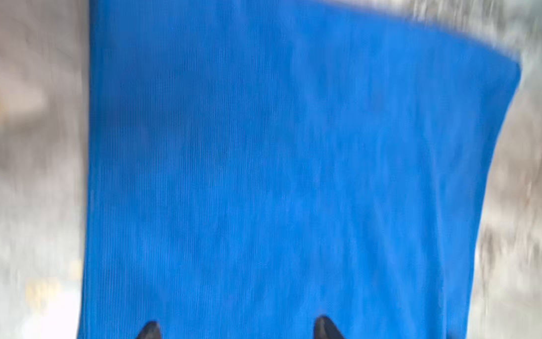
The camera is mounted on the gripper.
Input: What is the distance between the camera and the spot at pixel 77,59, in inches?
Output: 5.4
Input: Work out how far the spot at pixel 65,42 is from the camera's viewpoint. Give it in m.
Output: 0.135
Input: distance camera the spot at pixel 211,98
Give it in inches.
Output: 6.6
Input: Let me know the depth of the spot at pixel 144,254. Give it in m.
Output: 0.164
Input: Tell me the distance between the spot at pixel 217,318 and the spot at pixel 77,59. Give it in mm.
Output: 144
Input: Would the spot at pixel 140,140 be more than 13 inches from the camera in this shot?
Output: no
